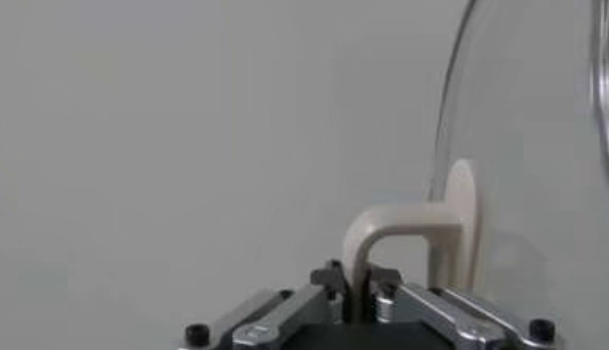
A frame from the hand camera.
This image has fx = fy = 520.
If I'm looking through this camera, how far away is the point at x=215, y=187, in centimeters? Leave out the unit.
63.0
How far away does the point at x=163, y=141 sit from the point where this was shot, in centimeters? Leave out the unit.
63.4
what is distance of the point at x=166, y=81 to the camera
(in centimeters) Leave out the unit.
61.8
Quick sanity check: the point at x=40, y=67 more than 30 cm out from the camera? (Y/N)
Y
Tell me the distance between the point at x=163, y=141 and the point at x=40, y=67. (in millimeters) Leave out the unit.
187
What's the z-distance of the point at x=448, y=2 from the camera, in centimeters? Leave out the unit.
53.2
